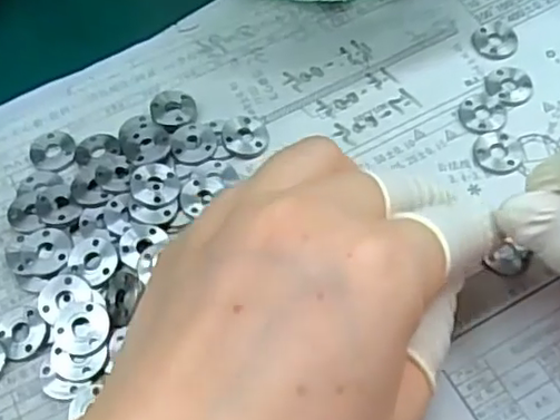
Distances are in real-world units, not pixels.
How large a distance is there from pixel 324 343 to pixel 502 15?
19.1 centimetres

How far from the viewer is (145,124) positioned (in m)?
0.250

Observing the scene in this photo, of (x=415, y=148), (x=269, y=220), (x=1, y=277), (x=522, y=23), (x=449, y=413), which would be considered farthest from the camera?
(x=522, y=23)

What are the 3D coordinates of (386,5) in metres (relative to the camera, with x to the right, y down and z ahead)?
(0.044, -0.084, 0.279)

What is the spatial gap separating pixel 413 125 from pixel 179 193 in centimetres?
9.0

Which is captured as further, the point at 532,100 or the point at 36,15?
the point at 36,15

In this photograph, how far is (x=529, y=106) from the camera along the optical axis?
25.4 centimetres

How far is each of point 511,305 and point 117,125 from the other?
5.99 inches

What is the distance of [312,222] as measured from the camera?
148 millimetres

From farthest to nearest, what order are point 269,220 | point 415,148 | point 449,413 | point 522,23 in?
point 522,23
point 415,148
point 449,413
point 269,220

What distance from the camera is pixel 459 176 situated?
24.2cm

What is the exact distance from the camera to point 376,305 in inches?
5.54

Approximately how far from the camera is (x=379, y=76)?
263mm

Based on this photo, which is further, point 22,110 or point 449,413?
point 22,110

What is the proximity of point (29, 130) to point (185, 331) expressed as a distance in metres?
0.139

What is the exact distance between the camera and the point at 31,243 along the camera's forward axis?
0.225 meters

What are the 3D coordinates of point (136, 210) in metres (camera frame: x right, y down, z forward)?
(-0.049, 0.000, 0.229)

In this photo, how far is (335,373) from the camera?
0.139m

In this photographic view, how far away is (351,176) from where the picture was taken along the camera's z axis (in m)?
0.172

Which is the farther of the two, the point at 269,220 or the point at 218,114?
the point at 218,114

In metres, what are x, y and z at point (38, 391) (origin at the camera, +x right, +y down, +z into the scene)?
(-0.074, 0.056, 0.207)

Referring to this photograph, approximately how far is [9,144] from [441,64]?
0.550 feet

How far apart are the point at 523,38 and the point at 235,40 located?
0.375 ft
